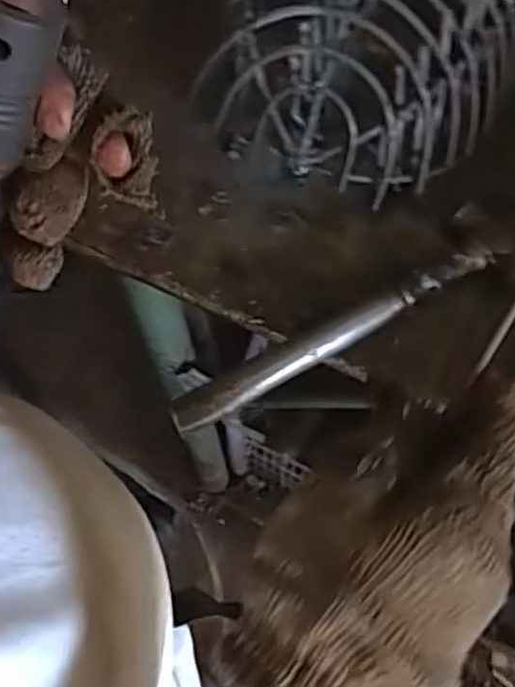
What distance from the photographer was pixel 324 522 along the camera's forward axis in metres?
0.252

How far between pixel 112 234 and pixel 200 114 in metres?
0.115

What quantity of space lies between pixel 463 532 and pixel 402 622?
0.036 meters

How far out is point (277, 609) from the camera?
0.254 m

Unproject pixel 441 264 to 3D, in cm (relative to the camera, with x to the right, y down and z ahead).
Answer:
(11.5, -5.0, 43.6)

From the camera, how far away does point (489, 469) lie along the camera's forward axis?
25.8 cm

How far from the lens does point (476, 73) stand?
0.438 metres

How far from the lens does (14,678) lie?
253 mm

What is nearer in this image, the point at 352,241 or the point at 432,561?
the point at 432,561

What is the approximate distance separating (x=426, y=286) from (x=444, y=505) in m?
0.203

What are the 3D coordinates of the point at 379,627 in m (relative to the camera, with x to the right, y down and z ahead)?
(0.041, 0.093, 0.240)

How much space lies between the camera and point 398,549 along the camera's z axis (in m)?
0.243

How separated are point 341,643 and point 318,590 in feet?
0.059

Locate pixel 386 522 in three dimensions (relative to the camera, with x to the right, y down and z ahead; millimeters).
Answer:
(45, 61, 248)

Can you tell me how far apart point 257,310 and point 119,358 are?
19.7 centimetres

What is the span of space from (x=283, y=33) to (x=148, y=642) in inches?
13.29

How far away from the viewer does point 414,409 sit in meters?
0.278

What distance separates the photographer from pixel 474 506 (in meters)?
0.252

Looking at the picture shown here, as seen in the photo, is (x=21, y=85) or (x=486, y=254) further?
(x=486, y=254)

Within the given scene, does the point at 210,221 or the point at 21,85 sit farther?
the point at 210,221

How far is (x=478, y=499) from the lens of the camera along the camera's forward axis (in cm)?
25.4
